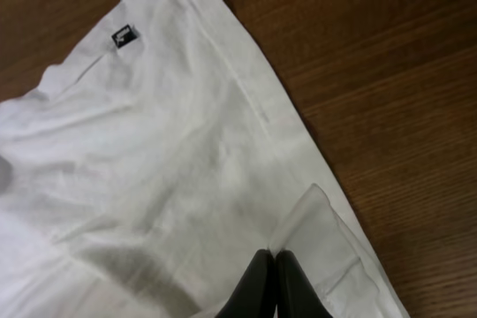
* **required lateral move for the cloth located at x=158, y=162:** left
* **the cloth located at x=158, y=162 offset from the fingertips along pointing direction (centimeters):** 11.3
